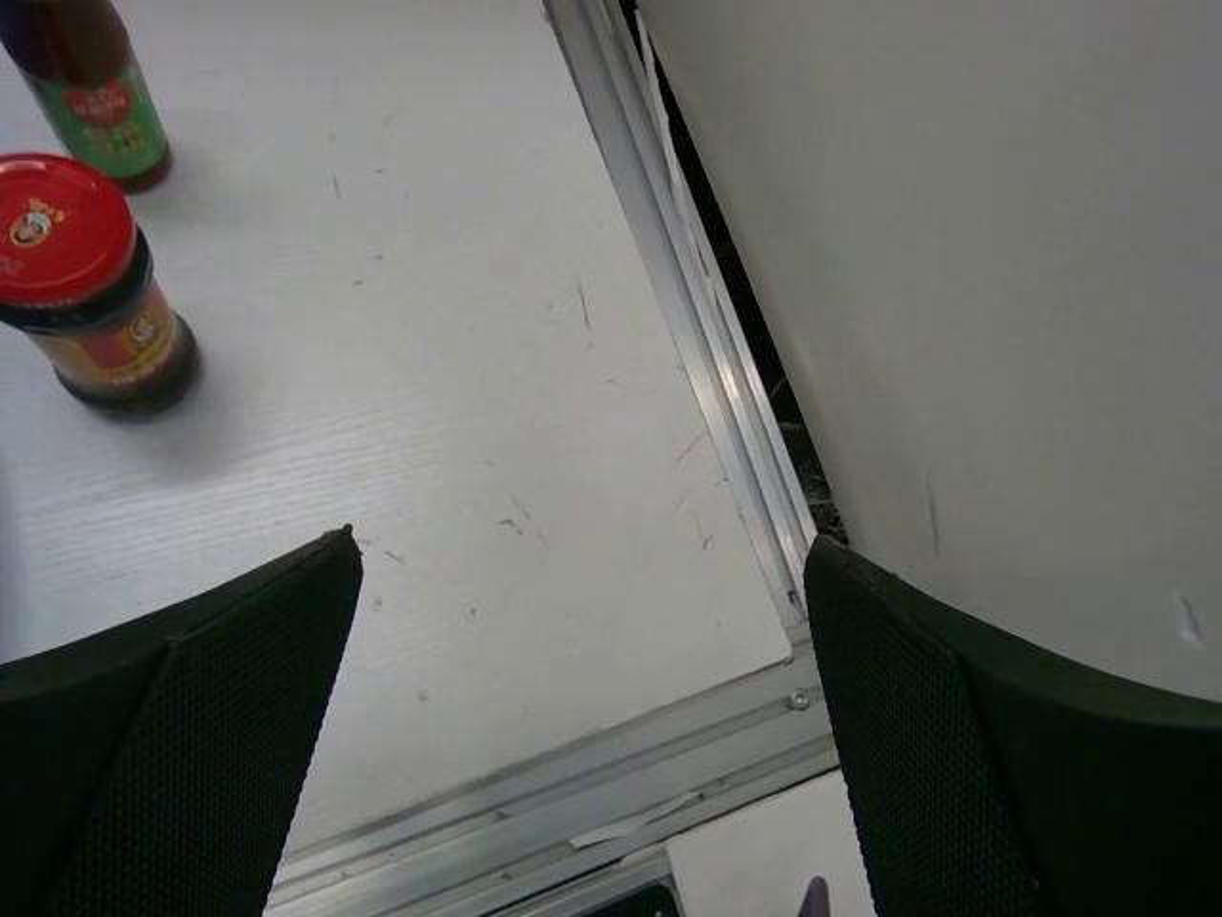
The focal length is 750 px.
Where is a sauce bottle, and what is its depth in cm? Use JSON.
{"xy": [69, 46], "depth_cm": 34.5}
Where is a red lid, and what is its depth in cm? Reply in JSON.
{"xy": [65, 218], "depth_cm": 28.8}
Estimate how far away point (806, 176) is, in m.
0.50
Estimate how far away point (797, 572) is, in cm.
48.8
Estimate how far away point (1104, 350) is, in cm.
33.7
